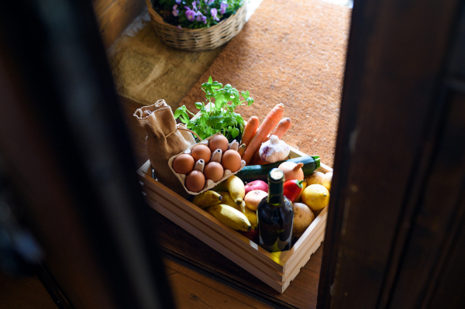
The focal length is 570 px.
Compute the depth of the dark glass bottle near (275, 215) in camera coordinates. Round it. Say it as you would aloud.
One hundred fifteen centimetres.
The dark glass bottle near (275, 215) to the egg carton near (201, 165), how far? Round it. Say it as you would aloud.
Twenty-two centimetres.
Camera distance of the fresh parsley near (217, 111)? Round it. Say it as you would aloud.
One hundred forty-three centimetres.
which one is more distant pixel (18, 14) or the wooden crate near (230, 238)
The wooden crate near (230, 238).
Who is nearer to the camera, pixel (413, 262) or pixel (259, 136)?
Pixel (413, 262).
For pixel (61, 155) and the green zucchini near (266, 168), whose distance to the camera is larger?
The green zucchini near (266, 168).
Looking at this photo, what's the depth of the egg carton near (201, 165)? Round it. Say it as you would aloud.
One hundred twenty-seven centimetres.
